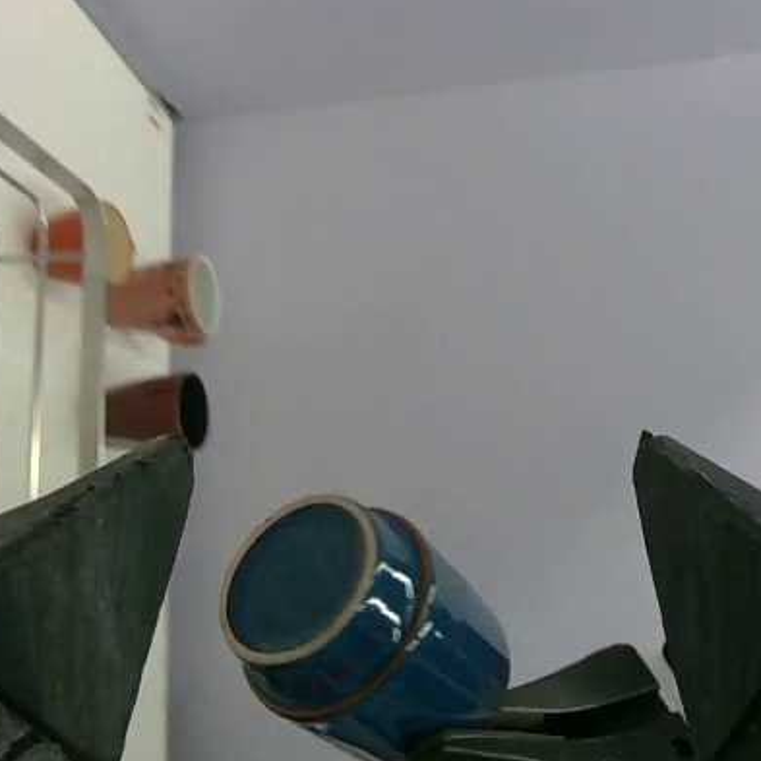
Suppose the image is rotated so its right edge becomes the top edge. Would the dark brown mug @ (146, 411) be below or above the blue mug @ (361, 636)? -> below
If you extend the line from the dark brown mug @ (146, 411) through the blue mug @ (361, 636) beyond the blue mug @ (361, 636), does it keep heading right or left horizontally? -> right
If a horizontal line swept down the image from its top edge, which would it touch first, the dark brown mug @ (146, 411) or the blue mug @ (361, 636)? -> the dark brown mug
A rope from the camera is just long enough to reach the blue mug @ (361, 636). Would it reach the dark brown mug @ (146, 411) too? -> no
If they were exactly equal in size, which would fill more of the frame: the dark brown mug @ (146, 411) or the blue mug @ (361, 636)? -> the blue mug
